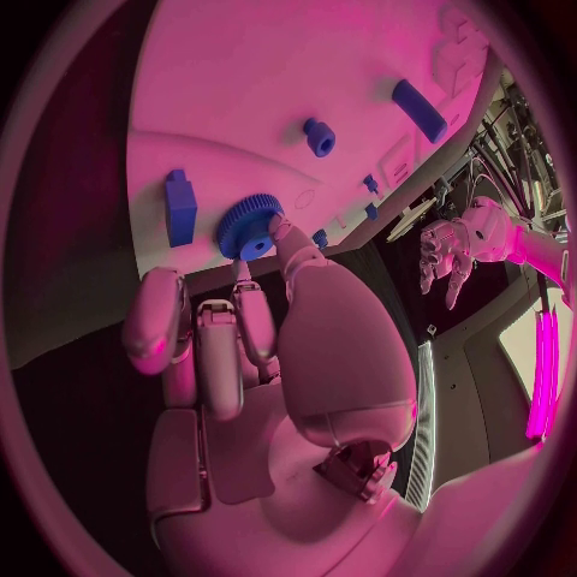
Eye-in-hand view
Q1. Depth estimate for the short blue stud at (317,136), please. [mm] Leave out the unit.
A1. 61

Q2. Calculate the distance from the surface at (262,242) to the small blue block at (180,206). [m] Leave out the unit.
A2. 0.073

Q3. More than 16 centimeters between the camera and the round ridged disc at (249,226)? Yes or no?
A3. No.

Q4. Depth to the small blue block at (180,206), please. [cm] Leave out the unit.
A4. 5.6

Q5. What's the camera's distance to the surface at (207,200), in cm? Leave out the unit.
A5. 9.1

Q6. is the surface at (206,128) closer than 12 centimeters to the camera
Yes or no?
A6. Yes.

